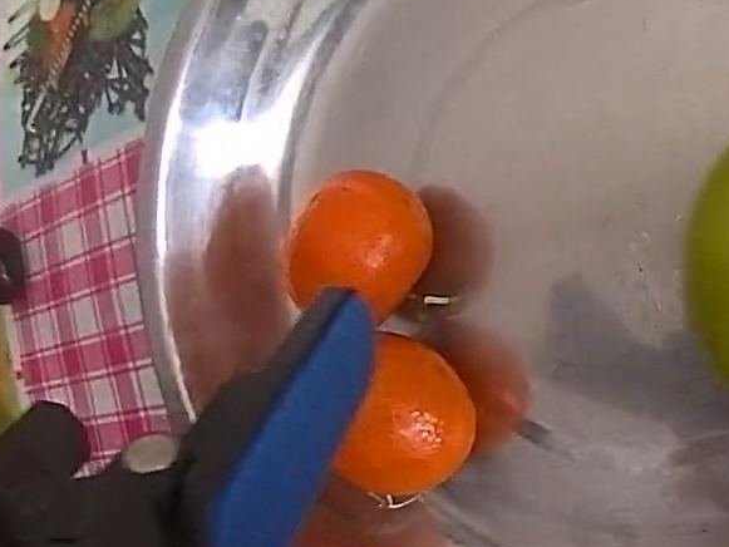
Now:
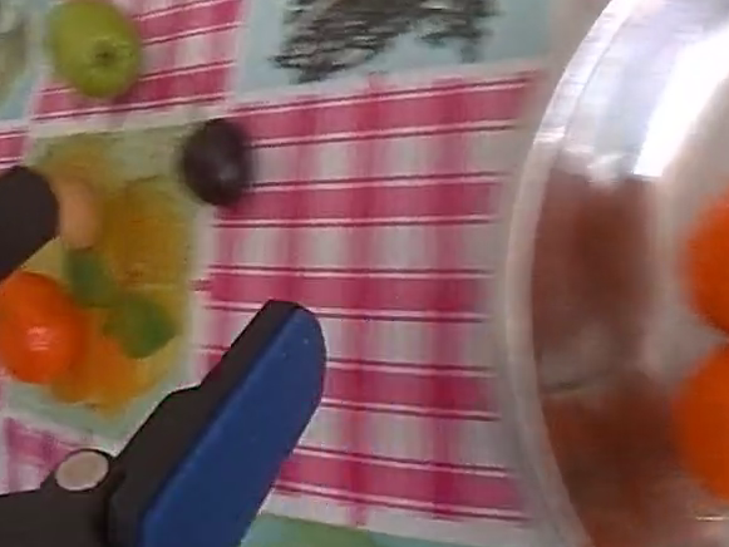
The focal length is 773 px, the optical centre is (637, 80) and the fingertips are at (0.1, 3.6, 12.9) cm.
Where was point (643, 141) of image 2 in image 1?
[251, 163]
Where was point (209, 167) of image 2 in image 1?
out of view
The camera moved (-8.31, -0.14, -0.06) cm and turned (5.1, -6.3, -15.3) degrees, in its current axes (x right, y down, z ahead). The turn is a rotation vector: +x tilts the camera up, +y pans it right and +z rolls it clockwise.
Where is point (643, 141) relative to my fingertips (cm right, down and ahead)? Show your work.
Same point in image 1: (251, 163)
Lens distortion: too large to triangulate
Depth: about 19.3 cm
Right of the camera = (x - centre x) * depth / focal length = (643 - 637) * 19.3 / 773 = 0.1 cm
Down from the camera = (y - centre y) * depth / focal length = (141 - 80) * 19.3 / 773 = 1.5 cm
Offset = (right, down, depth) - fingertips = (0.1, 1.5, 19.3) - (0.1, 3.6, 12.9) = (0.0, -2.1, 6.4) cm
If I closed now, would that point be between the fingertips? no
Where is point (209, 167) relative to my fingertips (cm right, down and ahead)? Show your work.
Same point in image 1: out of view, so can't triangulate
Depth: about 21.1 cm
Right of the camera: about -13.2 cm
Down from the camera: about 2.7 cm
Offset = (right, down, depth) - fingertips = (-13.2, 2.7, 21.1) - (0.1, 3.6, 12.9) = (-13.3, -0.9, 8.2) cm
If I closed now, would that point be between the fingertips? no
